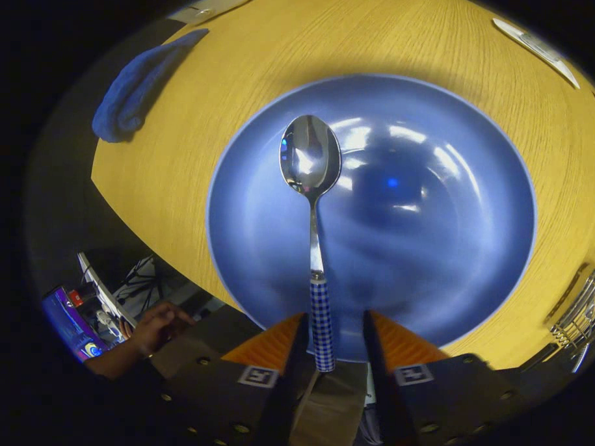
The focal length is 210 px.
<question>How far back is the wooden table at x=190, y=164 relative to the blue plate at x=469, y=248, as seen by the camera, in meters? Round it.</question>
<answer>0.11 m</answer>
